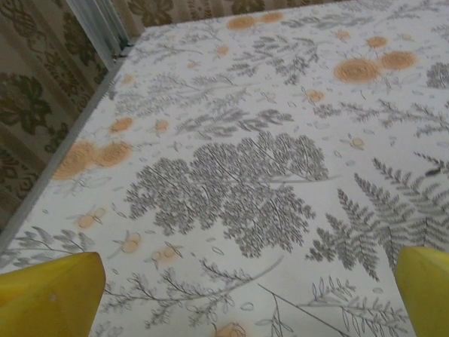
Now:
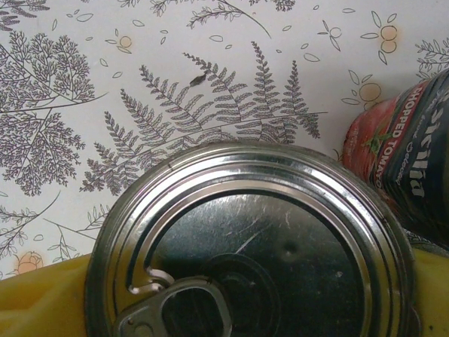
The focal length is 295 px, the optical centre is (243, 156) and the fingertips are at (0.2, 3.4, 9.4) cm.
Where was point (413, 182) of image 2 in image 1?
out of view
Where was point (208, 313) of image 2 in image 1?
out of view
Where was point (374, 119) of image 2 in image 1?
out of view
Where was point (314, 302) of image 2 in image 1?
out of view
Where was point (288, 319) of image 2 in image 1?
out of view
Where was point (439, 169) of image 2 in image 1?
out of view
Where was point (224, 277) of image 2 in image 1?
out of view
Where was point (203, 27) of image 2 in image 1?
[430, 137]
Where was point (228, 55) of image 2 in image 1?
out of view
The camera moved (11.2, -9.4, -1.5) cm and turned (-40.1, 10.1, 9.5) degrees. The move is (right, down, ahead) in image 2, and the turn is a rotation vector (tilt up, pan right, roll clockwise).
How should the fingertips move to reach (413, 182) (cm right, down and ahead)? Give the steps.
In image 1: out of view, so can't triangulate
Estimated depth ≈ 9.1 cm
Right of the camera = (x - centre x) * depth / focal length = (413 - 243) * 9.1 / 295 = 5.2 cm
Down from the camera = (y - centre y) * depth / focal length = (182 - 156) * 9.1 / 295 = 0.8 cm
From the fingertips = (right, down, depth) - fingertips = (5.2, 0.8, 9.1) - (0.2, 3.4, 9.4) = (5.0, -2.6, -0.3) cm
Is that point where the fingertips would close? no
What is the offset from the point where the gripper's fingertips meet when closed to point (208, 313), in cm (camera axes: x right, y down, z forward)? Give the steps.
In image 1: out of view, so can't triangulate
Estimated depth ≈ 7.3 cm
Right of the camera = (x - centre x) * depth / focal length = (208 - 243) * 7.3 / 295 = -0.9 cm
Down from the camera = (y - centre y) * depth / focal length = (313 - 156) * 7.3 / 295 = 3.9 cm
From the fingertips = (right, down, depth) - fingertips = (-0.9, 3.9, 7.3) - (0.2, 3.4, 9.4) = (-1.1, 0.5, -2.1) cm
Is that point where the fingertips would close? yes
